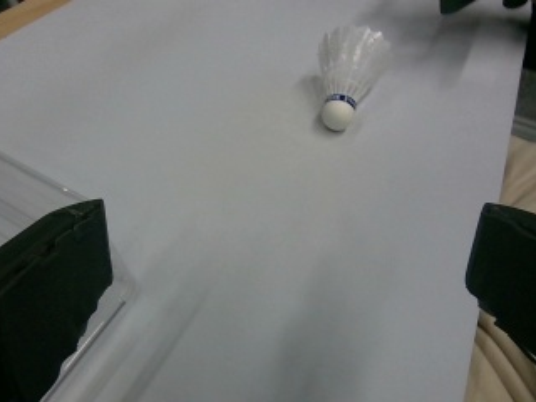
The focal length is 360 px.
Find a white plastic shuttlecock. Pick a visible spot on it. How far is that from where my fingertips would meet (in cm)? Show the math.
Where the fingertips would meet: at (287, 222), depth ~ 11.2 cm
White plastic shuttlecock: at (354, 47), depth ~ 29.4 cm
Forward = object depth - fingertip depth = 29.4 - 11.2 = 18.2 cm
Right of the fingertips ~ 7.2 cm
Down from the fingertips ~ -13.1 cm
Total distance = sqrt(forward**2 + right**2 + down**2) = sqrt(18.2**2 + 7.2**2 + (-13.1)**2) = 23.6 cm
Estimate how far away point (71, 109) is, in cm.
32.1
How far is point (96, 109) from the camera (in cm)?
32.1
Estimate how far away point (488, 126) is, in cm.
30.4
